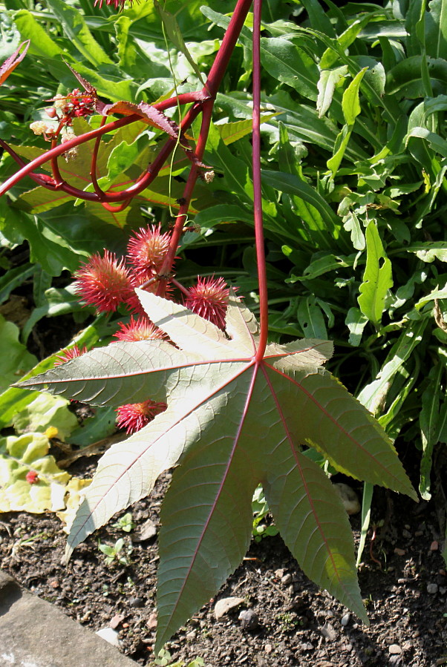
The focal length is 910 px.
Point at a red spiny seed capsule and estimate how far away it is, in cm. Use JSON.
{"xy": [104, 282], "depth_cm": 48.1}
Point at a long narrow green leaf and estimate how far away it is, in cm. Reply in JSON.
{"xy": [375, 277], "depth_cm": 53.7}
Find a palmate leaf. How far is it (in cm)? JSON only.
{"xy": [228, 450], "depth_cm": 42.3}
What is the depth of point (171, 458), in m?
0.413
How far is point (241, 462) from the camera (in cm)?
42.4
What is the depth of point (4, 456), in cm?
67.1
